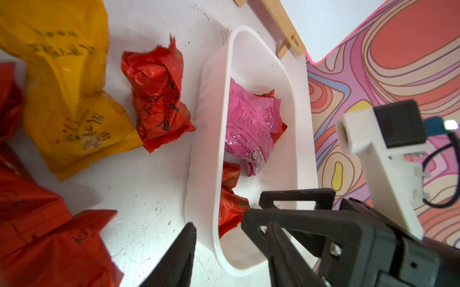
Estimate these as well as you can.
<question>Need the left-right offset of the white storage box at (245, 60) wrt the fingertips. Measure in centimetres.</question>
<answer>2.2 to the right</answer>
<question>How far do the fingertips need to slide left or right to match up with the red bag at (152, 70) (centimetres)?</question>
<answer>5.8 to the left</answer>
<question>Given the wrist camera frame, should the end effector be moved up or down to point directly at the white storage box?</question>
<answer>up</answer>
<question>Which direction, up or down in its own view, must the hand go to point right at the red bag at (152, 70)?</question>
<answer>up</answer>
